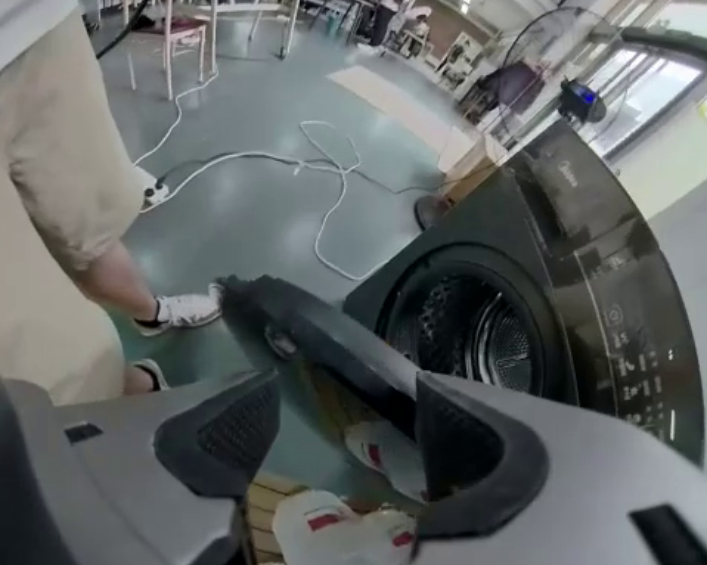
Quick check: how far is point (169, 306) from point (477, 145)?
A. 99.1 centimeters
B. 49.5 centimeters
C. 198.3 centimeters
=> C
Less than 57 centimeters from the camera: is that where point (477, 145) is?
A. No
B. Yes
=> A
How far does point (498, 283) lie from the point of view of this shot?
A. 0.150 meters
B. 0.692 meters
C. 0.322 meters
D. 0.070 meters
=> C
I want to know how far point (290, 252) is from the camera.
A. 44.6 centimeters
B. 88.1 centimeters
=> B
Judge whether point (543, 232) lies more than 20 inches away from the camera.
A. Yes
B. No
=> B
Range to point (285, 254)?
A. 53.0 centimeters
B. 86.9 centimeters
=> B
